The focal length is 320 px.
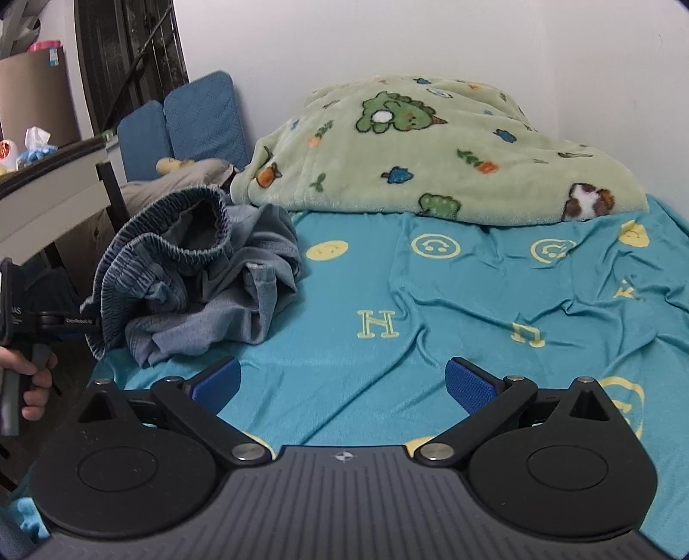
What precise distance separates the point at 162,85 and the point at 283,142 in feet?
3.42

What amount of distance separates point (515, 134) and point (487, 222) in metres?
0.30

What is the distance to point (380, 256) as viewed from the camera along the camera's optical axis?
428 millimetres

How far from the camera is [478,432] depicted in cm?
6.1

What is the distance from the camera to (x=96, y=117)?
1.29 m

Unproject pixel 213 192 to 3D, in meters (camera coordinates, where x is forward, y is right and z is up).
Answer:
(0.307, -0.136, 0.092)

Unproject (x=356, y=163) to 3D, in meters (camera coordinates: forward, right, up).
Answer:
(0.591, 0.023, 0.227)

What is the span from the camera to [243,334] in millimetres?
316

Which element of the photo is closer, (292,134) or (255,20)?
(292,134)

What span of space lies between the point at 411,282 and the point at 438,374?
136 mm

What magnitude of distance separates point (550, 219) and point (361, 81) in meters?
0.68

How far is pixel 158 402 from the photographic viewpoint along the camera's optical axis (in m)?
0.07

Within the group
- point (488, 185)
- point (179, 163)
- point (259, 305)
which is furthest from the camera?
point (179, 163)

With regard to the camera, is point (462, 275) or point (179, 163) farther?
point (179, 163)

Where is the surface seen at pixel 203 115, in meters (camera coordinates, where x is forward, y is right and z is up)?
(1.068, -0.560, 0.659)

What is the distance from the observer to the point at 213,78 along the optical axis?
1004 millimetres

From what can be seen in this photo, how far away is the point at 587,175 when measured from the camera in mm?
411

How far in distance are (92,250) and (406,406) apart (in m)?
1.21

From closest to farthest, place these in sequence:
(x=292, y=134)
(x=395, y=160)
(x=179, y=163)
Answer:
(x=395, y=160) < (x=292, y=134) < (x=179, y=163)

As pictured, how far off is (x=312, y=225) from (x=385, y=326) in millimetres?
323

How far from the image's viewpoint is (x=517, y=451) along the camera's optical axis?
0.05 m

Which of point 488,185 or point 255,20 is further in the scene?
point 255,20

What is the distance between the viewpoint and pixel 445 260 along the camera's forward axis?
1.317 ft
